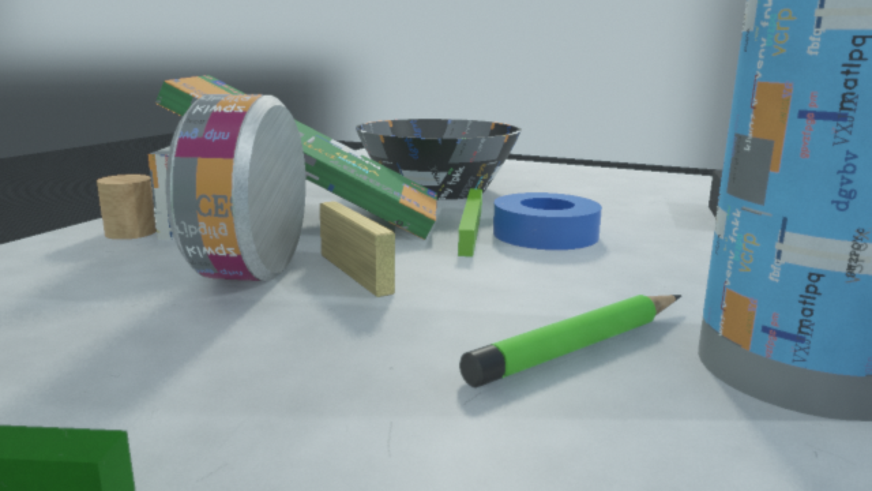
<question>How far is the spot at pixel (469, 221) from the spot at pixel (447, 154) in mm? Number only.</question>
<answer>98</answer>
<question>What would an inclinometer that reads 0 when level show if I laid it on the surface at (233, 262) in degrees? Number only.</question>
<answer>54</answer>
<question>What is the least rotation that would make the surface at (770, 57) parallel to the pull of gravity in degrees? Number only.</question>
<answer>0</answer>
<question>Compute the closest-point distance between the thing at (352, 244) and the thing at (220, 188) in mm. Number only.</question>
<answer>8</answer>
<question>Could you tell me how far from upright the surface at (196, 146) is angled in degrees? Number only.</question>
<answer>34</answer>
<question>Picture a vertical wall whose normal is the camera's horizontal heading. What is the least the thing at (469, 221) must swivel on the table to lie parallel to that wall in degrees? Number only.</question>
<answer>84</answer>
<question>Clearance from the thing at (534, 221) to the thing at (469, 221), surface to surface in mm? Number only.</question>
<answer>9</answer>
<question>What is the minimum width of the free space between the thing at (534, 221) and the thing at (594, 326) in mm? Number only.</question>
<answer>89</answer>
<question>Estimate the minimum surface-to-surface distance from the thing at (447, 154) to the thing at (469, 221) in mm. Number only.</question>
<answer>20</answer>
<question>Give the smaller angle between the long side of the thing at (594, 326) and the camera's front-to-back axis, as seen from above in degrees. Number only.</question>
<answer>53</answer>
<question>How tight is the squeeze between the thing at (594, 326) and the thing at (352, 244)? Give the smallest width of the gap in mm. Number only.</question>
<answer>78</answer>
